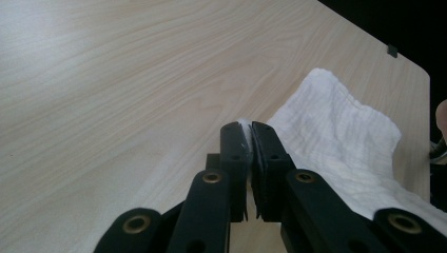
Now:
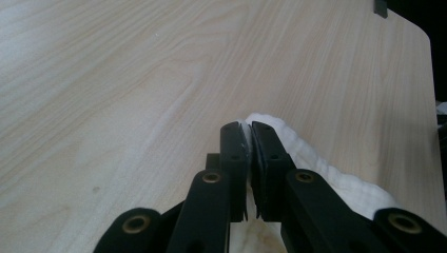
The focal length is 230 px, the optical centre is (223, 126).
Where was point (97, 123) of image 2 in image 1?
[229, 75]
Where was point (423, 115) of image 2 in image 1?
[419, 118]
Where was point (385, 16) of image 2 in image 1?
[395, 56]
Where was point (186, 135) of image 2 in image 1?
[272, 91]
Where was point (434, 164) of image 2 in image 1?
[424, 145]
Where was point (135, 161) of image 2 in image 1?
[248, 96]
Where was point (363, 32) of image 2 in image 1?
[378, 63]
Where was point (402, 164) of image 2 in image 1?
[400, 138]
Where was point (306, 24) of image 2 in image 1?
[339, 52]
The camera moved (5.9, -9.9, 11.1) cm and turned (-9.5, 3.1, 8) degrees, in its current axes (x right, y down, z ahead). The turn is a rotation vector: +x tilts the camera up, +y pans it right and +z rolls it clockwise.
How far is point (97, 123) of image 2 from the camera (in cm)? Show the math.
Match in image 1: (229, 75)
Lens distortion: small
Corrected for the turn = (229, 75) rotated by (9.5, -3.1, -8) degrees = (206, 34)
Disparity in x = 206 - 97 = 109 px
Pixels from centre = 206 - 223 = -17 px
Depth = (focal length * move right - pixels from centre * move ahead) / disparity = (230 * 5.9 - (-17) * 11.1) / 109 = (1357 - (-188.7)) / 109 = 1545.7 / 109 = 14.2 cm
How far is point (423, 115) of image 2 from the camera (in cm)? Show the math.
Match in image 1: (419, 118)
Lens distortion: small
Corrected for the turn = (419, 118) rotated by (9.5, -3.1, -8) degrees = (398, 54)
Disparity in y = 54 - 115 = -61 px
Pixels from centre = 54 - 126 = -72 px
Depth = (focal length * move down - pixels from centre * move ahead) / disparity = (230 * (-9.9) - (-72) * 11.1) / (-61) = (-2277 - (-799.2)) / (-61) = -1477.8 / (-61) = 24.2 cm
